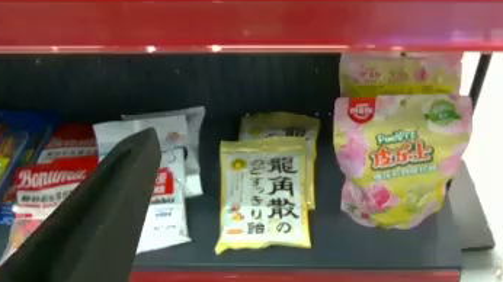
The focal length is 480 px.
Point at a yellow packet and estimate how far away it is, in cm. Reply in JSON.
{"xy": [265, 211], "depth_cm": 68.0}
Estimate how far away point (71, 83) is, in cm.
78.6
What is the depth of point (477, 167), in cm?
147.5
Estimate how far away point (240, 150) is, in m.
0.75
